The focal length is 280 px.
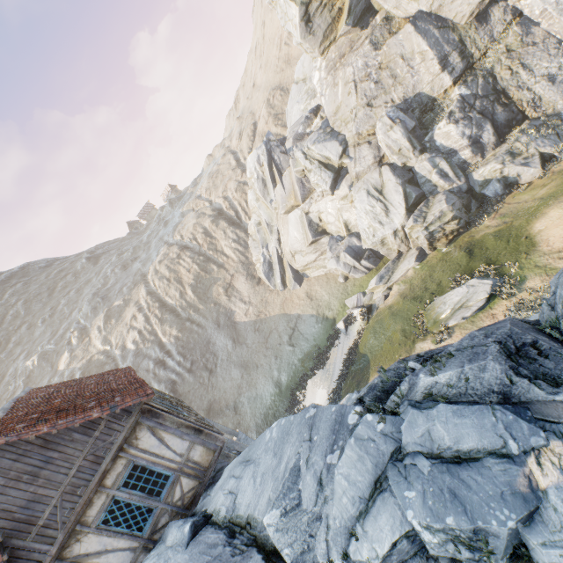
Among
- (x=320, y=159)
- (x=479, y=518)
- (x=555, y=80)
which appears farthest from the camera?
(x=320, y=159)

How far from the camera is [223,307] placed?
36.1m

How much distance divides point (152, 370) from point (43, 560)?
101 ft

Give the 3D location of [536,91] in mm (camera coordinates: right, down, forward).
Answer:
(14786, -11058, 16344)

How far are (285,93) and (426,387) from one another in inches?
1908

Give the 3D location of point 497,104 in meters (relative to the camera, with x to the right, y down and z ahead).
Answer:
(13.26, -10.88, 17.28)

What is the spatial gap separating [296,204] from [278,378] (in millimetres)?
17323

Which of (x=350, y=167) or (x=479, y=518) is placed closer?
(x=479, y=518)

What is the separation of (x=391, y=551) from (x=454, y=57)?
2468 cm

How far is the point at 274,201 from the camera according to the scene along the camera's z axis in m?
31.8

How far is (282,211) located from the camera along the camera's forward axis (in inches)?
1220

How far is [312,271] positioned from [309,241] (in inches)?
121

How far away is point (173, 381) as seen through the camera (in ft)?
107

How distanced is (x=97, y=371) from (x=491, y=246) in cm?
4853

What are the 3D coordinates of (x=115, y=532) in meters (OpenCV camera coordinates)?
(-4.40, 6.66, 7.46)

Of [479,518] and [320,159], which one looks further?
[320,159]

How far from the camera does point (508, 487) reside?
3512 millimetres

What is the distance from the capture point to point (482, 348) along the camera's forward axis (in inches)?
187

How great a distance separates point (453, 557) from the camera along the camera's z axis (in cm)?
360

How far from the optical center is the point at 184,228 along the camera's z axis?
51375 millimetres

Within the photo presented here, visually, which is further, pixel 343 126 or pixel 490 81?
pixel 343 126

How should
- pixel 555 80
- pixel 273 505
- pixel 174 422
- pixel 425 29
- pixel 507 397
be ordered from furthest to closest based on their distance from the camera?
pixel 425 29
pixel 555 80
pixel 174 422
pixel 273 505
pixel 507 397

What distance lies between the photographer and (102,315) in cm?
5231
